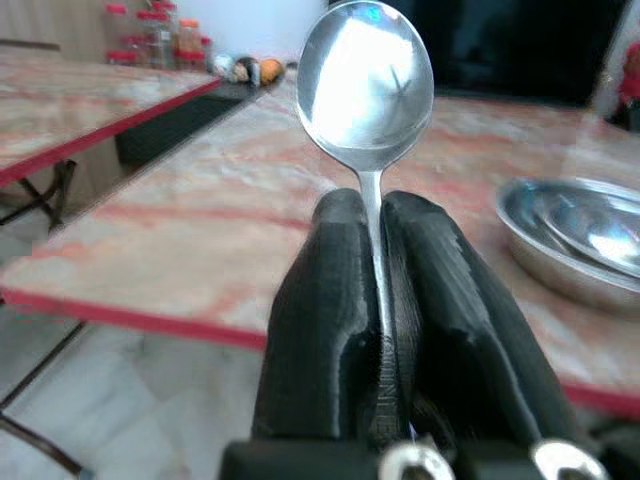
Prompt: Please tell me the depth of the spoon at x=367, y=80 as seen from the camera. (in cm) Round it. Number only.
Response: 12

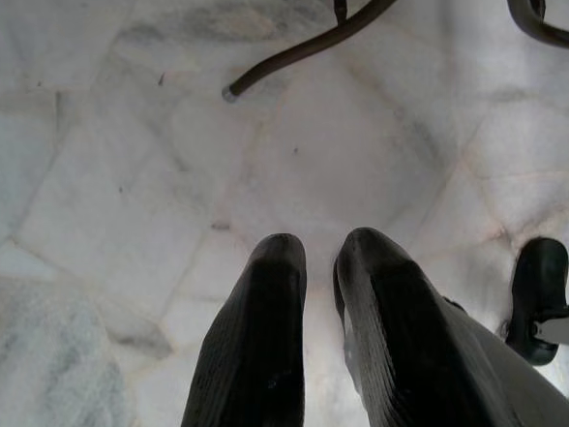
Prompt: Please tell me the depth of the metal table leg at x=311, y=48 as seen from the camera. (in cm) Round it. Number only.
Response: 53

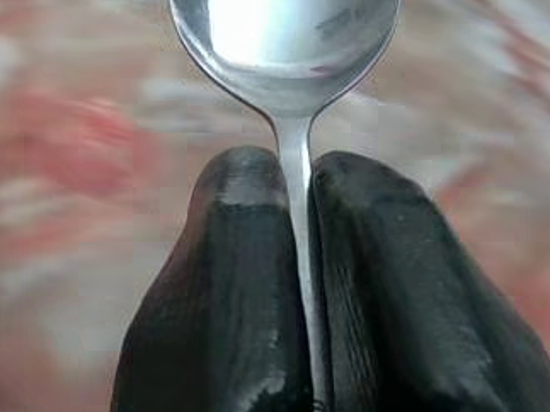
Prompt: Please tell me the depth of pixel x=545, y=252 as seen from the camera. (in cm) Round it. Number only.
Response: 21

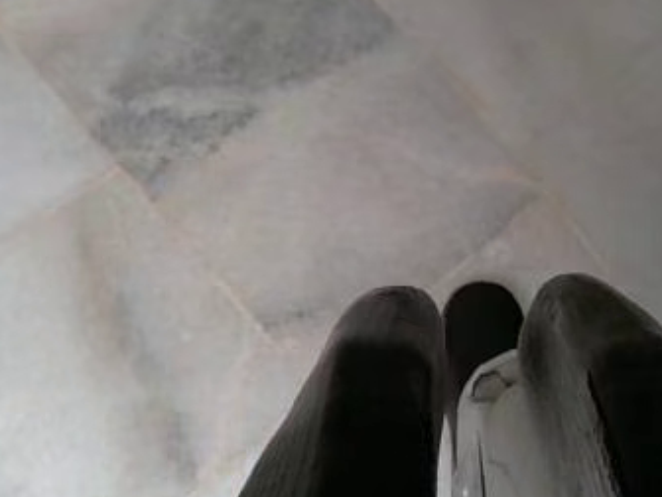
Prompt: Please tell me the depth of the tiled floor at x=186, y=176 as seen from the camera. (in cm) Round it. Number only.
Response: 67

